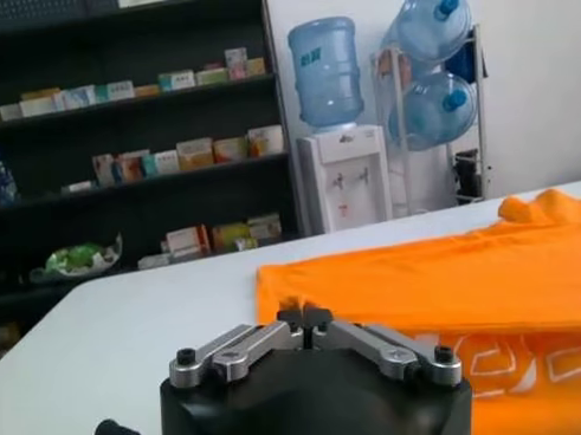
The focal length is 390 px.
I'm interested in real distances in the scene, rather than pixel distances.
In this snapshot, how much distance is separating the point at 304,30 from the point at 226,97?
0.473 metres

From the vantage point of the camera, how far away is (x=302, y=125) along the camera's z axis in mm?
1732

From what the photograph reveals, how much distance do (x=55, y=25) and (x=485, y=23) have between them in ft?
5.971

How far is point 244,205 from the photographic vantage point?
183.9 cm

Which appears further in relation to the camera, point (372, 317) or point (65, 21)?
point (65, 21)

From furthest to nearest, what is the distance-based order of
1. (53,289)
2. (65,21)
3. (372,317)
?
1. (53,289)
2. (65,21)
3. (372,317)

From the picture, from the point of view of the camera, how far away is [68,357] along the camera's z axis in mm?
378

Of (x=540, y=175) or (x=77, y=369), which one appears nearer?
(x=77, y=369)

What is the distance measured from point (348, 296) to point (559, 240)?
0.815 feet

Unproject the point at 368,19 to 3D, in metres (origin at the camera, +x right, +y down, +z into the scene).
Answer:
(0.348, -0.883, 1.738)

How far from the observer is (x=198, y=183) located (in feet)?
5.872

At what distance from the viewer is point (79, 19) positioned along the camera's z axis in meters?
1.368

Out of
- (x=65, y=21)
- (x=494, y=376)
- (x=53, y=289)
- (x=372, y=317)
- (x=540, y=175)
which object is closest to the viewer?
(x=494, y=376)

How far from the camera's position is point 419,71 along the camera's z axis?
157.3 centimetres

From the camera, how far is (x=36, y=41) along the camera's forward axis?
4.767ft

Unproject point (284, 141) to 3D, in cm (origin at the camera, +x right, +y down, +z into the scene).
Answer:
(-2.5, -31.0, 158.6)

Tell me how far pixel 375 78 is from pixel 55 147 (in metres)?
1.439

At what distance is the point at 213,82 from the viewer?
158.8cm

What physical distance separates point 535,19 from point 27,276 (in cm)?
259.8

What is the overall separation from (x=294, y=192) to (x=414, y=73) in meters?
0.684

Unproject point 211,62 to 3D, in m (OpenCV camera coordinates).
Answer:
(-0.347, -0.679, 1.693)

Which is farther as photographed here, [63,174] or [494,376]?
[63,174]

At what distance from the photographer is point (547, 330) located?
0.290 meters
